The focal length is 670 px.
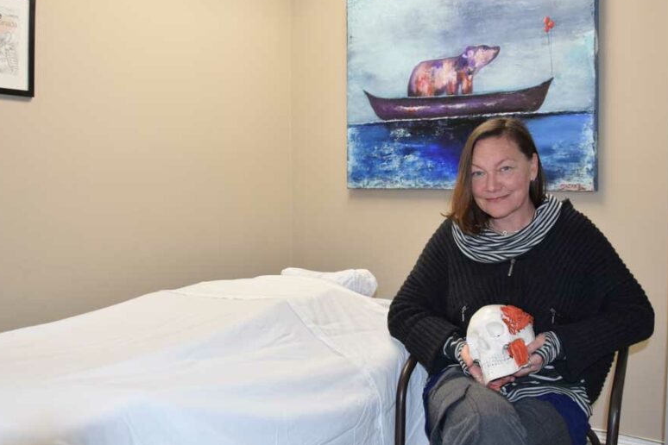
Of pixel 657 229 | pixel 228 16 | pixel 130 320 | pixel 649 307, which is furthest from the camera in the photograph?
pixel 228 16

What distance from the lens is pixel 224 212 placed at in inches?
132

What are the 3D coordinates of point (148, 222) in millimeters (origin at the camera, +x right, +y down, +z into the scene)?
(-825, -2, 2993)

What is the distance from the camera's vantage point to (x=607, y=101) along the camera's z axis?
8.89ft

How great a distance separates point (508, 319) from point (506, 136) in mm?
521

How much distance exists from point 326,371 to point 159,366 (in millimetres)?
442

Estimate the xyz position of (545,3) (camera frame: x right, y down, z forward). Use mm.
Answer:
(887, -916, 2778)

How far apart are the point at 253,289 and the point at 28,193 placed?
944mm

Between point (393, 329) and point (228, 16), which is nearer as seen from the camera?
point (393, 329)

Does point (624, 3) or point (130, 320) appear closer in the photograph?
point (130, 320)

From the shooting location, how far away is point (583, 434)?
1688mm

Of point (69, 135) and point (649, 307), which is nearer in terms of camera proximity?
point (649, 307)

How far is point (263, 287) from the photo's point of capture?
2375 millimetres

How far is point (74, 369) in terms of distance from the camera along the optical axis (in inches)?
64.6

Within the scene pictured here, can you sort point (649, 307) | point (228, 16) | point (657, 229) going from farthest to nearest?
1. point (228, 16)
2. point (657, 229)
3. point (649, 307)

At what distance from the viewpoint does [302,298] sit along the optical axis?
220cm

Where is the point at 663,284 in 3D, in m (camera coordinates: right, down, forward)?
(1.31, 0.25, 2.62)

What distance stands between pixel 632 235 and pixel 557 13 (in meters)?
0.96

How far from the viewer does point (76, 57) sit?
8.84 feet

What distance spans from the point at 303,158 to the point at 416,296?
1841 mm

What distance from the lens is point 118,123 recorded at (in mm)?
2857

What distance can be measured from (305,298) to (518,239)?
74cm

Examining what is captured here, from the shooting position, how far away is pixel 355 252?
3.49 m
